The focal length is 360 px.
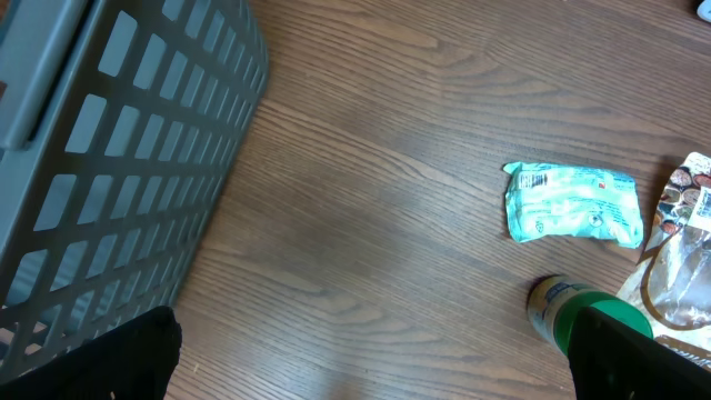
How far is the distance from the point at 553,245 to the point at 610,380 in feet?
1.058

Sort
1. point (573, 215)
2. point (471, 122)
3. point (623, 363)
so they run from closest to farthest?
point (623, 363) < point (573, 215) < point (471, 122)

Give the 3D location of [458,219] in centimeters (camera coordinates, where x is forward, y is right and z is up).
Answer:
(37.5, 10.5, -1.9)

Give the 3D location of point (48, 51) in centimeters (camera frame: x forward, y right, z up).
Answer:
(11.9, -10.3, 5.0)

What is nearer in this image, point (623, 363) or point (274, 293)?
point (623, 363)

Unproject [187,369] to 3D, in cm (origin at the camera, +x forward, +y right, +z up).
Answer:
(40.3, -19.1, -19.0)

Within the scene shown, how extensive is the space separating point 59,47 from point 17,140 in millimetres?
35

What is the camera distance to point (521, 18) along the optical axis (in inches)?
14.35

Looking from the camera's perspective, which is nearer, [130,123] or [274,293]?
[130,123]

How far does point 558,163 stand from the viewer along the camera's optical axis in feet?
1.200

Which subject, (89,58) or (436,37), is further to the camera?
(436,37)

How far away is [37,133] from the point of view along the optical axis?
13.0 centimetres

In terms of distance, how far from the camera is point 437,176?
14.76 inches

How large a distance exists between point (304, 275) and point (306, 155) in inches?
5.06

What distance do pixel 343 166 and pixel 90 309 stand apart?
0.245 meters

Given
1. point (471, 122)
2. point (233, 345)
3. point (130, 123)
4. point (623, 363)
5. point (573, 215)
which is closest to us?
point (623, 363)

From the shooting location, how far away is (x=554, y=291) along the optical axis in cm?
33.5

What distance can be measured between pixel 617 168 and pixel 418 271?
0.745 feet

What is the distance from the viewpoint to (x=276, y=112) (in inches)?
15.17

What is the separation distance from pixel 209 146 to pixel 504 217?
289mm

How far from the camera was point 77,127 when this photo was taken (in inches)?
5.72

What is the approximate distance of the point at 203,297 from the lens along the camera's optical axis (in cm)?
39.9

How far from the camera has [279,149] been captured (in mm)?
386
